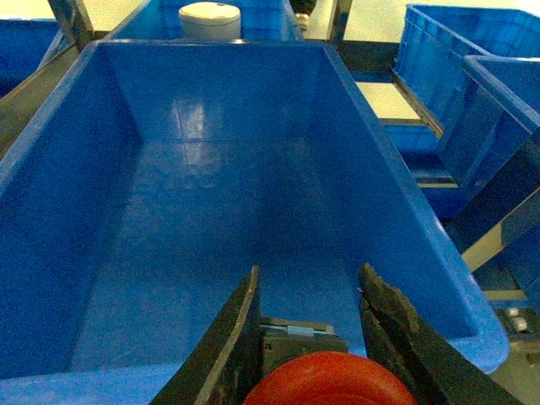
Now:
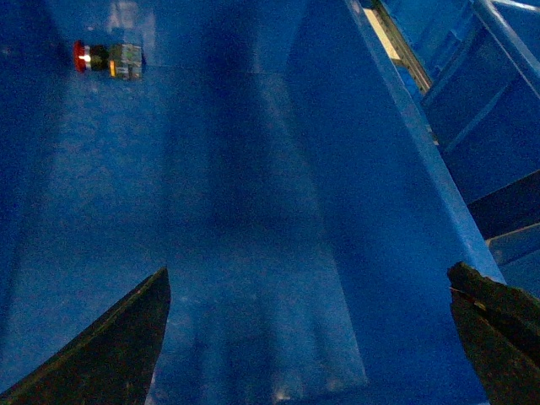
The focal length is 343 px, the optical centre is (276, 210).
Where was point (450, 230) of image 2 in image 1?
[417, 221]
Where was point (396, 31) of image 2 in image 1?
[413, 96]
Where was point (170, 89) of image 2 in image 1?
[213, 156]
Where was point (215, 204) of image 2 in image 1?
[246, 239]
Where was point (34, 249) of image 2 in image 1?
[105, 273]
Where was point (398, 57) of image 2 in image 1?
[417, 117]
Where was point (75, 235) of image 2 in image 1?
[136, 264]
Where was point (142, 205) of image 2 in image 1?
[187, 241]
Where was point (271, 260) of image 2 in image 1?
[292, 281]
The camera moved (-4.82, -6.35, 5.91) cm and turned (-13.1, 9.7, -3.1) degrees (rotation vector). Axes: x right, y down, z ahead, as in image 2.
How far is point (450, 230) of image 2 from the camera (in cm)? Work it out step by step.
Same point in image 1: (417, 221)
Lens distortion: small
Without the rotation = (417, 221) rotated by (13.1, -9.7, 3.1) degrees = (356, 149)
Parallax in x = 356 - 450 = -94 px
Pixels from centre = 356 - 276 = 80 px
Depth = (focal length · move right - pixels from centre · move ahead) / parallax = (343 · (-4.82) - 80 · 5.91) / (-94) = (-1653.26 - 472.8) / (-94) = -2126.06 / (-94) = 22.6 cm
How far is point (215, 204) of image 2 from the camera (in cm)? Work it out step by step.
Same point in image 1: (246, 239)
Lens distortion: small
Without the rotation = (246, 239) rotated by (13.1, -9.7, 3.1) degrees = (186, 156)
Parallax in y = 156 - 204 = -48 px
Pixels from centre = 156 - 210 = -54 px
Depth = (focal length · move down - pixels from centre · move ahead) / parallax = (343 · (-6.35) - (-54) · 5.91) / (-48) = (-2178.05 - (-319.14)) / (-48) = -1858.91 / (-48) = 38.7 cm
